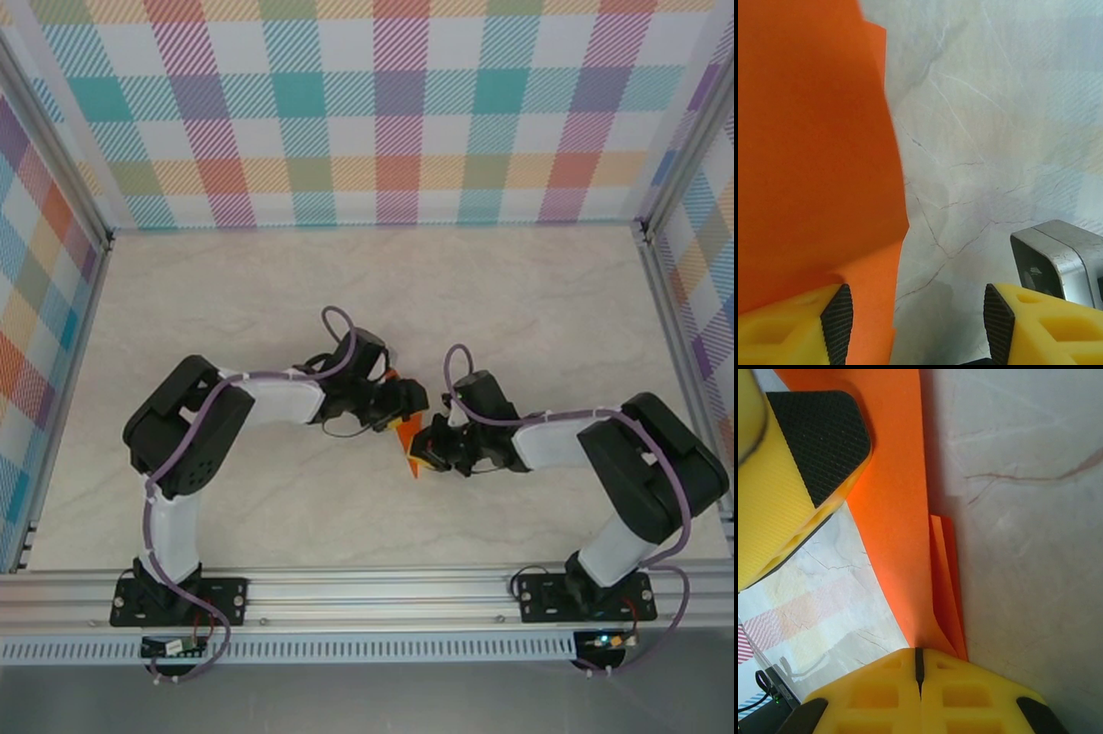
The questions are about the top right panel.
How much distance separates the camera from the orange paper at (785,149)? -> The depth is 3 inches.
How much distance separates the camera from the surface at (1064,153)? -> The depth is 9 inches.
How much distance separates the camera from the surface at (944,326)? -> The depth is 6 inches.
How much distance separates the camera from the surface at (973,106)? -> The depth is 5 inches.
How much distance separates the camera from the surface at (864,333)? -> The depth is 4 inches.
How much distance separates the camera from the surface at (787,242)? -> The depth is 3 inches.
